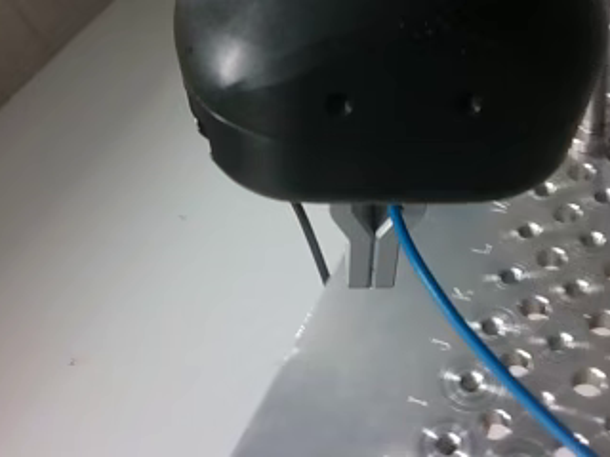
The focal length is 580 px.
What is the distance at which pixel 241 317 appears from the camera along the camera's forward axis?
111.6 centimetres

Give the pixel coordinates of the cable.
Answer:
(450, 305)

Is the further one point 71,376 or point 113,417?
point 71,376

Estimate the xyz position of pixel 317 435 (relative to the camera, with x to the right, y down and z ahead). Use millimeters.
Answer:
(4, 63, 175)

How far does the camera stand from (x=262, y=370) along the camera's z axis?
1021mm

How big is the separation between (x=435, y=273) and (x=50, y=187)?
1692 millimetres

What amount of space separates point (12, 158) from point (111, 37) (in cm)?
66.7

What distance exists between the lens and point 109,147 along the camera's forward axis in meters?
1.729

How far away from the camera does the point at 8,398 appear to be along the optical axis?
1.197 meters

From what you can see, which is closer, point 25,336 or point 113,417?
point 113,417

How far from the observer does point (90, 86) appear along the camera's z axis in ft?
6.770

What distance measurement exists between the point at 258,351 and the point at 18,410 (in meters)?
0.515

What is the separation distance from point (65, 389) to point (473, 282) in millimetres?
1137

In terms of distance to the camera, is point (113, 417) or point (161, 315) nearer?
point (113, 417)

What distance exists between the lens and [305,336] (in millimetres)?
200

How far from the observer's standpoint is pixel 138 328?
119.4 centimetres

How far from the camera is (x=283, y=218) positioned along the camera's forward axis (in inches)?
49.70

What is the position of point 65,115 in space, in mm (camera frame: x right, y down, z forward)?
(-793, -376, 1979)
